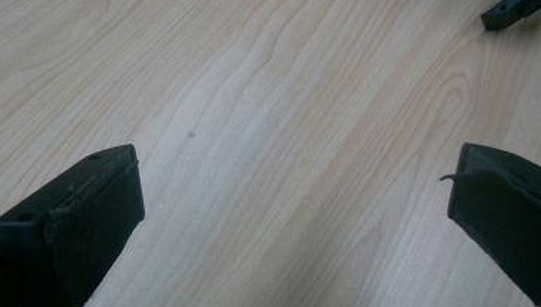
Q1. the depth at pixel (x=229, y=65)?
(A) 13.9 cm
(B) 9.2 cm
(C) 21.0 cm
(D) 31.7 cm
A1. C

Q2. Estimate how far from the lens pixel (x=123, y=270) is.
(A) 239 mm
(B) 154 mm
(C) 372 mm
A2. B

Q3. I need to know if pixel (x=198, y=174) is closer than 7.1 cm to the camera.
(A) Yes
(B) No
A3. B

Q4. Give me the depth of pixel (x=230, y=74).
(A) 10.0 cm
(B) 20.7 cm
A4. B

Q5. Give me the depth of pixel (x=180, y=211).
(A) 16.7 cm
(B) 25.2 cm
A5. A

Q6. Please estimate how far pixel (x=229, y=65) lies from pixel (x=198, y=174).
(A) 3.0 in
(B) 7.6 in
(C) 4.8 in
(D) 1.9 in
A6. A

